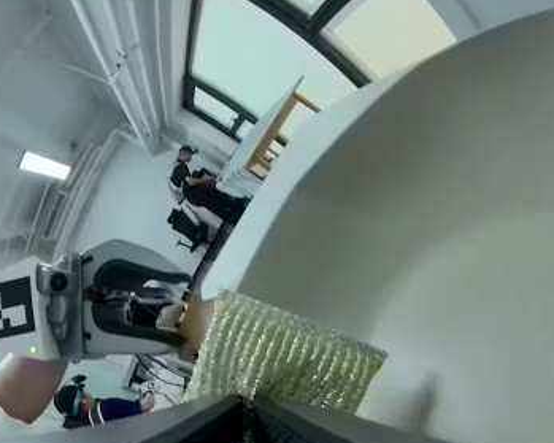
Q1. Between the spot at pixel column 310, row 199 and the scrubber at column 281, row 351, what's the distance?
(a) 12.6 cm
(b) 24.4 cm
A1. (a) 12.6 cm

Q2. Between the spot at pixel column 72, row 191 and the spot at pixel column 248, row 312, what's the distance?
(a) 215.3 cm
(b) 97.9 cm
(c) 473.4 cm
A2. (c) 473.4 cm

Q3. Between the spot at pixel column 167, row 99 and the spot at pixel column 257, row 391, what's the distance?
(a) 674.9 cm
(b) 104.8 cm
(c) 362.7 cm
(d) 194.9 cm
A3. (c) 362.7 cm

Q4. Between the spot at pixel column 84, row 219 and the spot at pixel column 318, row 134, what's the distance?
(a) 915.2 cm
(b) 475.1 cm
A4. (b) 475.1 cm

